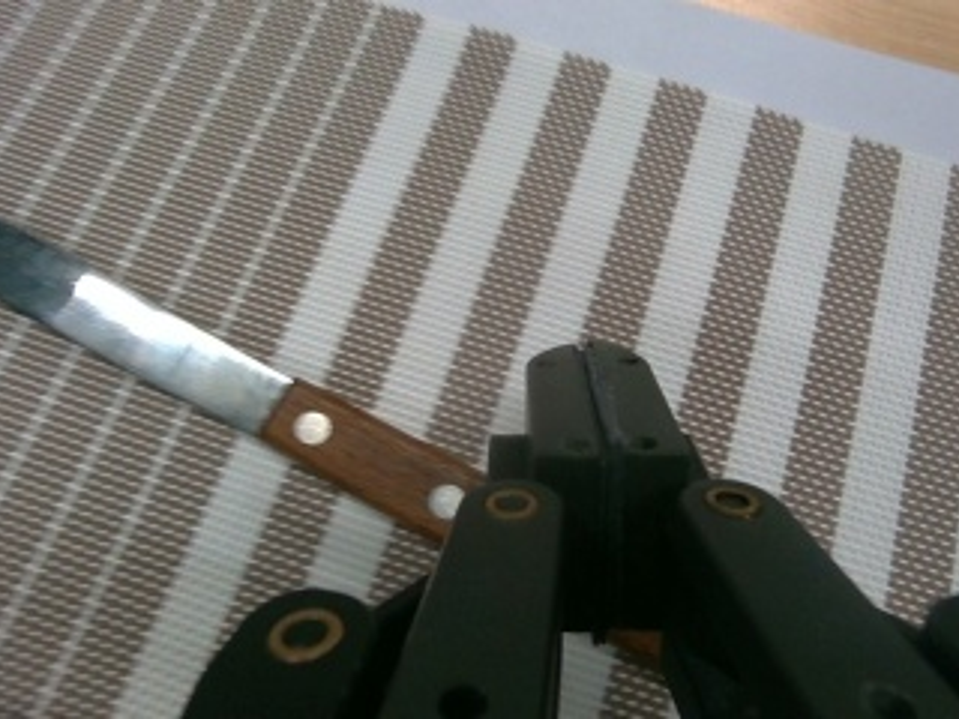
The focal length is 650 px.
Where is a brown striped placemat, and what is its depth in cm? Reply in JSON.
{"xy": [412, 199], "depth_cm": 13.8}
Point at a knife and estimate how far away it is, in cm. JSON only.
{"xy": [403, 474], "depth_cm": 11.3}
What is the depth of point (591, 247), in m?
0.14
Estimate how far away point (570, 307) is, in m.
0.13
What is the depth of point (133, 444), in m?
0.12
